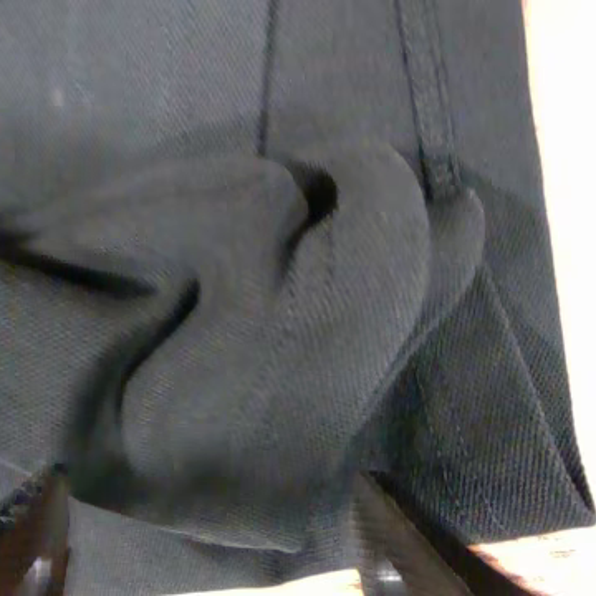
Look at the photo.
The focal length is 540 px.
left or right of the jaws: the garment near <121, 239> Left.
up or down in the picture so the gripper points at the garment Up.
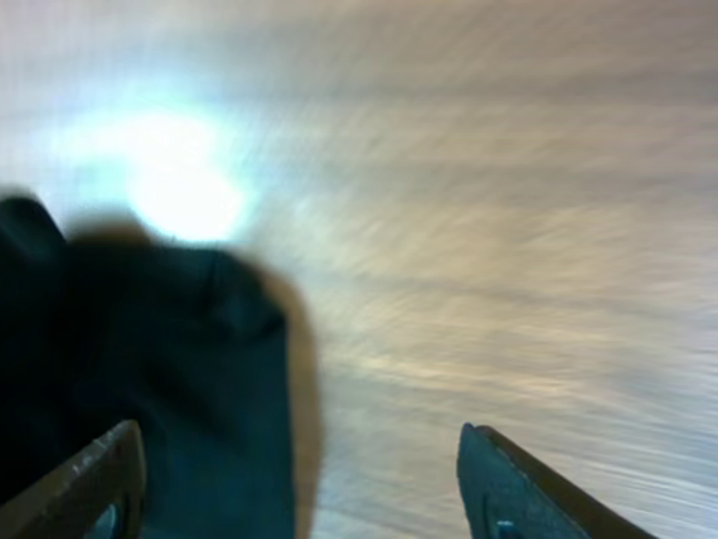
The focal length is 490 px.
left or right of the jaws: the black fabric near <6, 294> Left.
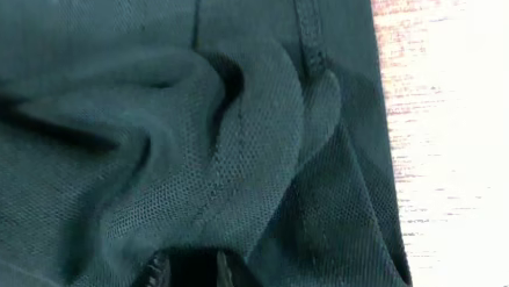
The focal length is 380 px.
left or right of the jaws: the garment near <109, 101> Left.
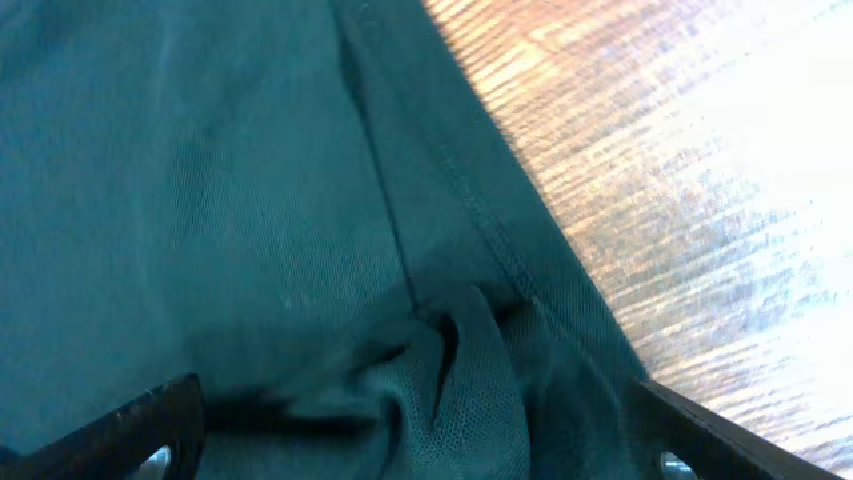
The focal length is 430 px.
left or right of the jaws: the garment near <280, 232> Left.
